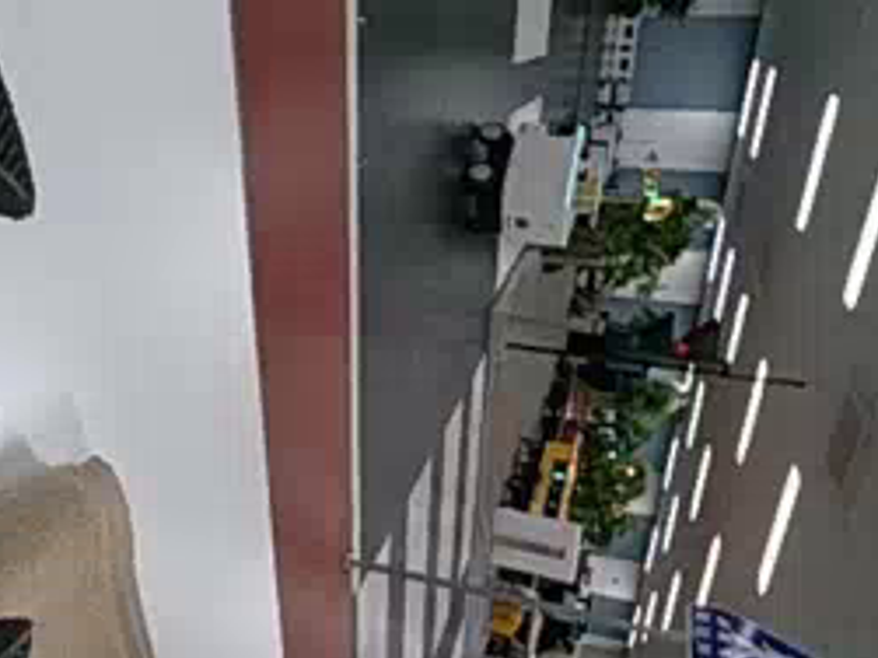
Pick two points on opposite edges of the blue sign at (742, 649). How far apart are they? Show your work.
True size ~ 43.7 cm
Edge pixels: (690, 649), (802, 649)
Size in the image = 802 - 690 = 112 px
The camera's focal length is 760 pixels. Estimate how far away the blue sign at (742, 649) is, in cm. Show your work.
Distance = focal length * true size / size in the image = 760 * 43.7 / 112 = 296.5 cm
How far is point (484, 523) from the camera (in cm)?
765.6
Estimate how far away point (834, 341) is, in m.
5.862
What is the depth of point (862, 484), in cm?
476.5
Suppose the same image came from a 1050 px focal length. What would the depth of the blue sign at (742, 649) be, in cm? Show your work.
Distance = focal length * true size / size in the image = 1050 * 43.7 / 112 = 409.7 cm
